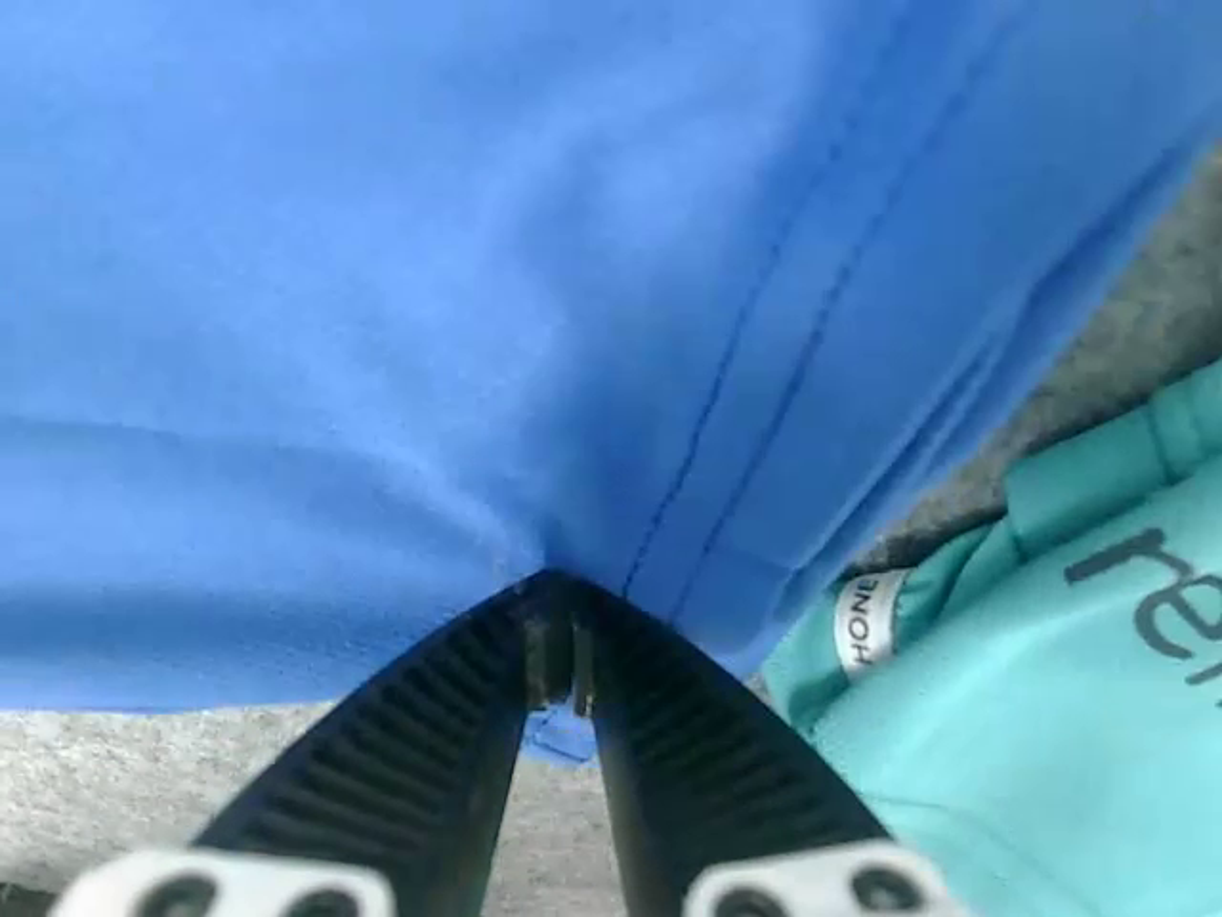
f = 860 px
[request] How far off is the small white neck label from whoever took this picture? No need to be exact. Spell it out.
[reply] Thirteen centimetres
